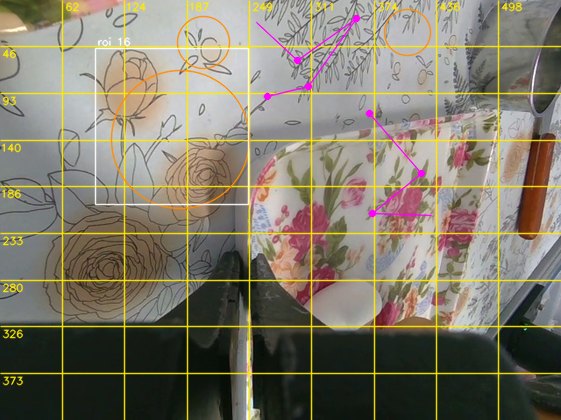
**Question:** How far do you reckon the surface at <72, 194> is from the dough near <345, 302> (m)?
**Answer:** About 0.140 metres apart.

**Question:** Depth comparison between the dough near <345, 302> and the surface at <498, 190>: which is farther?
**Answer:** The surface at <498, 190> is the more distant one.

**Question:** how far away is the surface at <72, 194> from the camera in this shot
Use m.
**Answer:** That's 0.102 metres.

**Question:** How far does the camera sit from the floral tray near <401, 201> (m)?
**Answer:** About 0.228 metres.

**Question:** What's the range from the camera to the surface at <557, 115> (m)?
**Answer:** That's 0.416 metres.

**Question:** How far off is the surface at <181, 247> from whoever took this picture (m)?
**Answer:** It's roughly 0.132 metres from the lens.

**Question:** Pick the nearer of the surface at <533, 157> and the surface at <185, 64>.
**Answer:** That would be the surface at <185, 64>.

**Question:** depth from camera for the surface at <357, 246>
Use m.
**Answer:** Maybe 0.208 metres.

